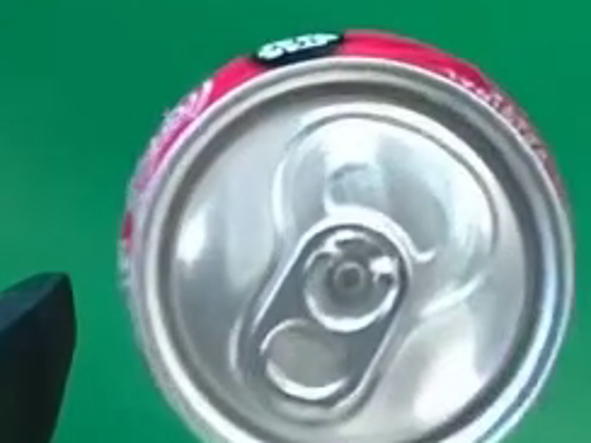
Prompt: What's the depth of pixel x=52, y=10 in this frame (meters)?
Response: 0.224 m

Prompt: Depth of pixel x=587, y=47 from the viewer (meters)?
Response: 0.217 m

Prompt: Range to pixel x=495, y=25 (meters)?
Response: 0.218 m

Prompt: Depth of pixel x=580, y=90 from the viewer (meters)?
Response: 0.219 m

